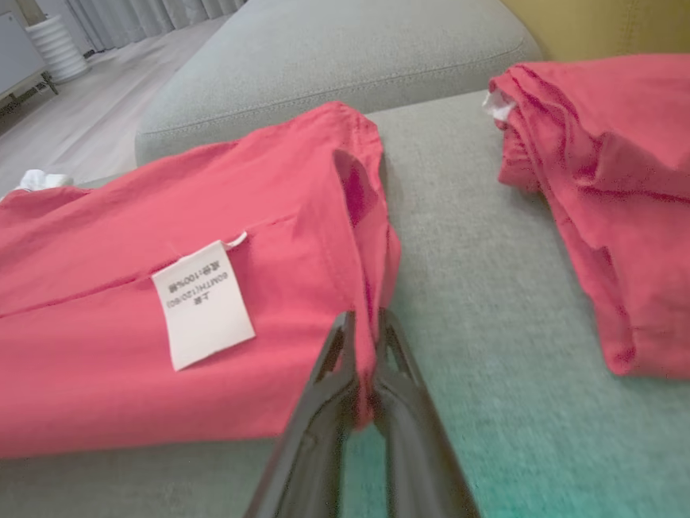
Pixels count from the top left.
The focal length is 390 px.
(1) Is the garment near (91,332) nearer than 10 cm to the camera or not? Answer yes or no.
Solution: No.
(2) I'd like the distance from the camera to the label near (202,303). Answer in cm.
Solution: 12.6 cm.
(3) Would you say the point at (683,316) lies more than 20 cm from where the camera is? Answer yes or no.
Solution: No.
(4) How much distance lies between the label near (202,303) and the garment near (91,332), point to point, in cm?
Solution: 5.1 cm.
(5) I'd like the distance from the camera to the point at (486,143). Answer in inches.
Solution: 8.7 in.
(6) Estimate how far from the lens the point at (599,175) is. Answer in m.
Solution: 0.121 m.
